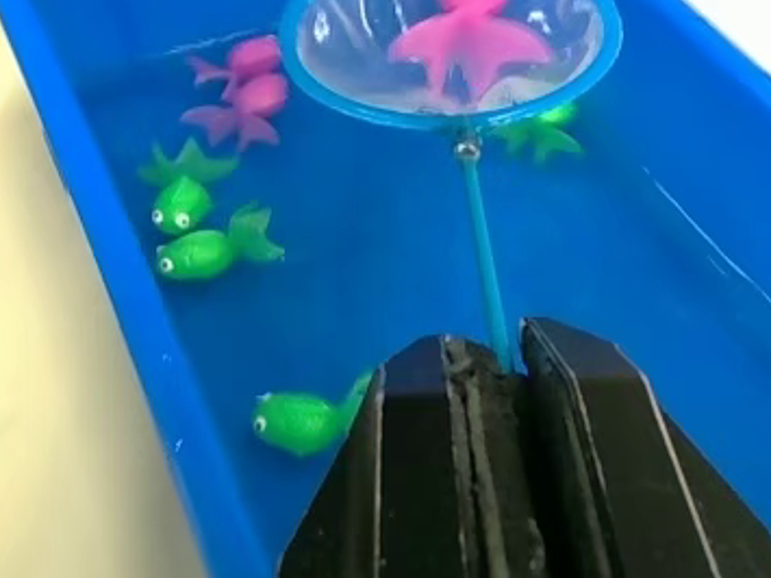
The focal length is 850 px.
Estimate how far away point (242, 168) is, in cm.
29.0
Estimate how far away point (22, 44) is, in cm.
23.6
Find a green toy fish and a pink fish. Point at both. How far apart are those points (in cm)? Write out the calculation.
Green toy fish: pixel (183, 205), depth ≈ 26.3 cm
Pink fish: pixel (472, 40), depth ≈ 19.1 cm
Offset across the image ≈ 9.1 cm
Depth offset = 26.3 - 19.1 = 7.2 cm
Distance = sqrt(offset across the image^2 + depth offset^2) = sqrt(9.1^2 + 7.2^2) = 11.6 cm
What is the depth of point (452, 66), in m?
0.187
